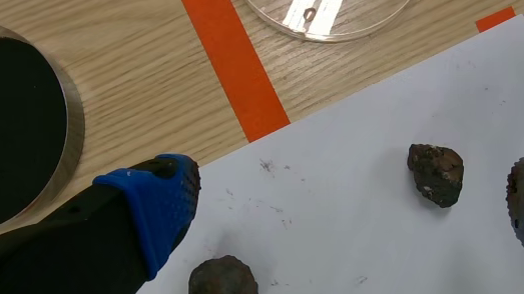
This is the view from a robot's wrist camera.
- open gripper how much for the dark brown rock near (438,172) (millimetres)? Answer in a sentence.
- The real width of the dark brown rock near (438,172) is roughly 19mm.
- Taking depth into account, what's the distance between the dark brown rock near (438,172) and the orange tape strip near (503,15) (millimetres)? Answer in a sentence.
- Measured point to point, the dark brown rock near (438,172) and the orange tape strip near (503,15) are 87mm apart.
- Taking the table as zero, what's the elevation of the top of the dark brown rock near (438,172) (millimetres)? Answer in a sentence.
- The top of the dark brown rock near (438,172) is 22mm above the table.
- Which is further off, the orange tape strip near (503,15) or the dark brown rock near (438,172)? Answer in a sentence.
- Looking at the orange tape strip near (503,15) and the dark brown rock near (438,172), the one further back is the orange tape strip.
